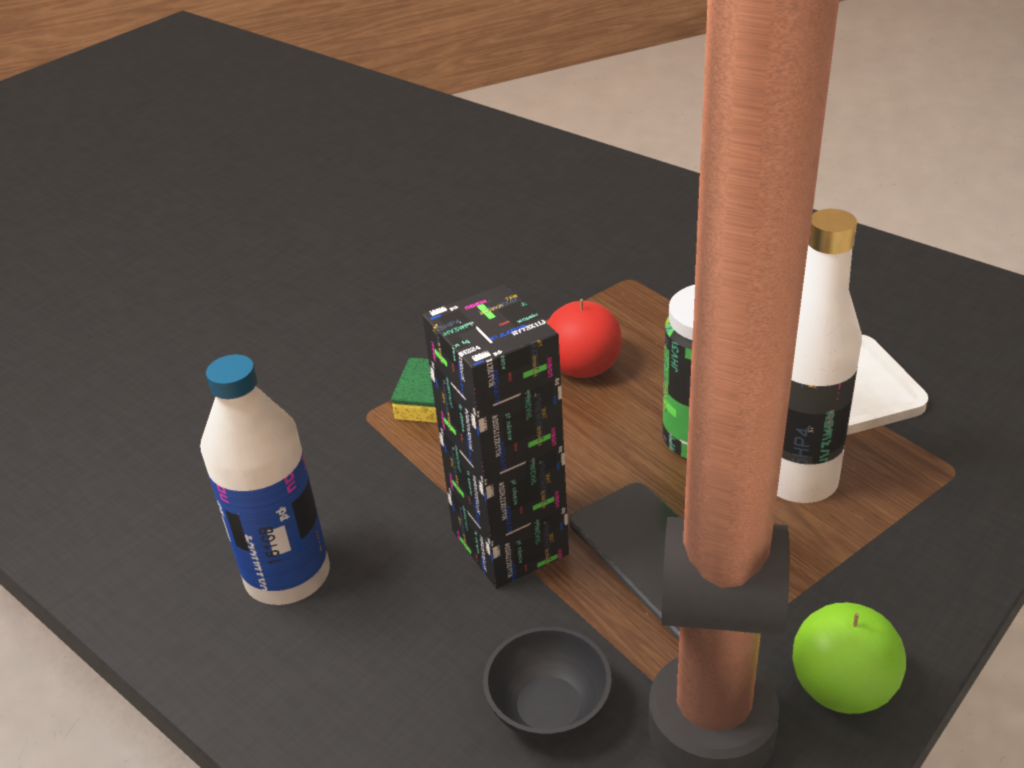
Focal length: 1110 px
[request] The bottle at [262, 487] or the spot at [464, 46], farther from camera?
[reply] The spot at [464, 46].
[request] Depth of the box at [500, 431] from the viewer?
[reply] 28.4 inches.
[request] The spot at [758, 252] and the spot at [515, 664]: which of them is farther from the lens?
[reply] The spot at [515, 664].
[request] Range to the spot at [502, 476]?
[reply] 29.3 inches.
